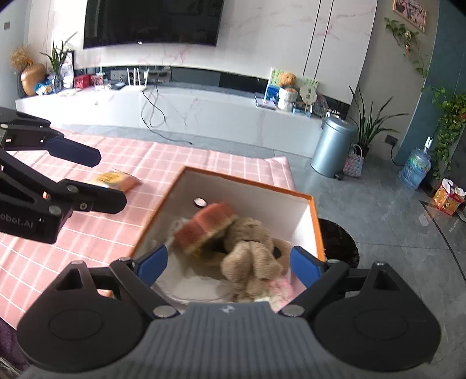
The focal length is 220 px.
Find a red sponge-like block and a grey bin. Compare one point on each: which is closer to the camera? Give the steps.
Red sponge-like block: at (207, 226), depth ≈ 25.4 cm
Grey bin: at (332, 146), depth ≈ 134.1 cm
Comparison: 25.4 < 134.1
Answer: red sponge-like block
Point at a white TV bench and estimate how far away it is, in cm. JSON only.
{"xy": [175, 108], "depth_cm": 149.7}
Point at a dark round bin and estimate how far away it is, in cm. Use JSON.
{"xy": [341, 239], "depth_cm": 69.9}
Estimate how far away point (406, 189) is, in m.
1.615
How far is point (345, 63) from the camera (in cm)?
133.2
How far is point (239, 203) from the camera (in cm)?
35.0
